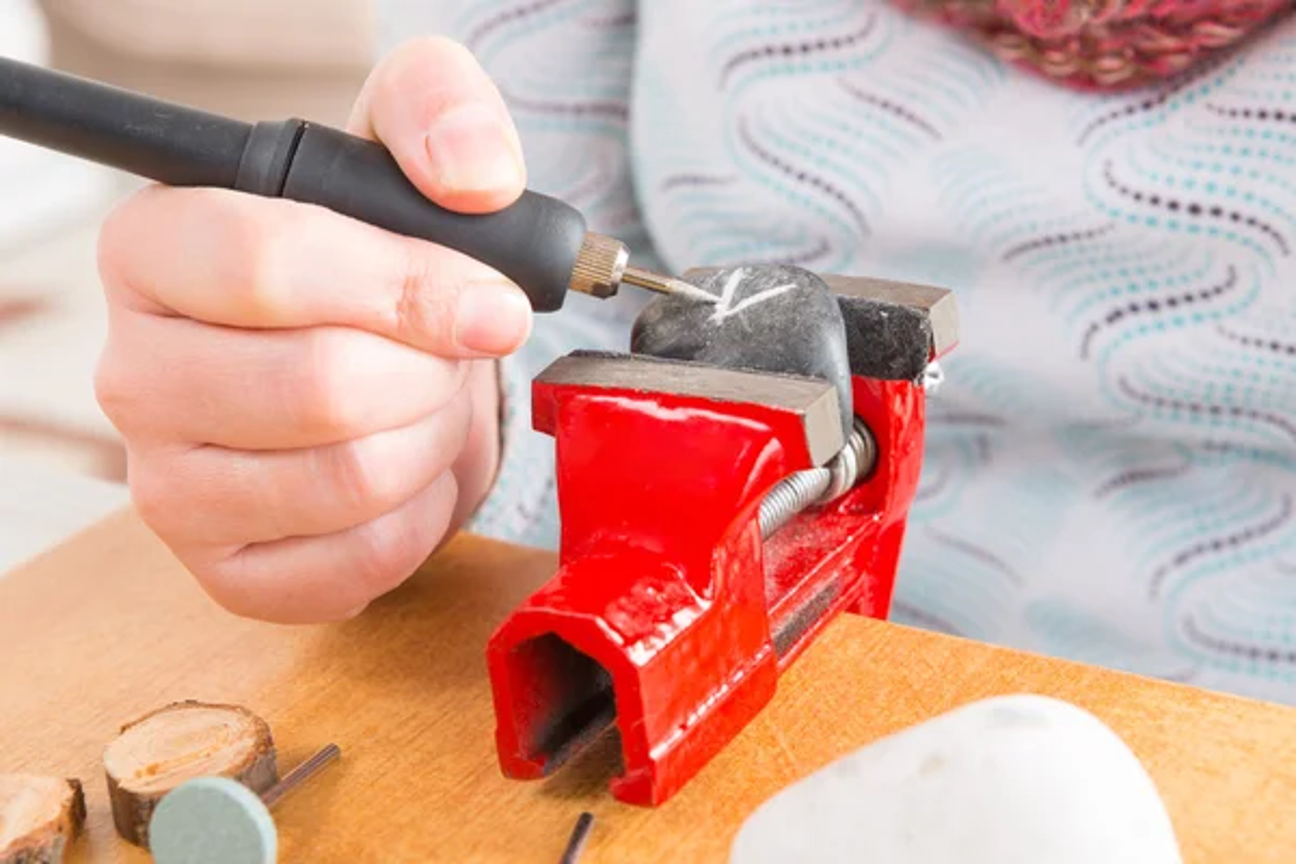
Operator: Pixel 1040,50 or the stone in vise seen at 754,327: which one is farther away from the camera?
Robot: pixel 1040,50
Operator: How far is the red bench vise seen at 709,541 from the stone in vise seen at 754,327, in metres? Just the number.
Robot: 0.042
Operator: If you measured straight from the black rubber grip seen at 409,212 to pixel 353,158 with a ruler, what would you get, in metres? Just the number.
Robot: 0.013
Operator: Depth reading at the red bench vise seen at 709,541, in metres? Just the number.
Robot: 0.375
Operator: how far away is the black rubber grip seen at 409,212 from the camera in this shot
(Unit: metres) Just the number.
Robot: 0.387
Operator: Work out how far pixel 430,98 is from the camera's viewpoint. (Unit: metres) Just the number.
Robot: 0.394
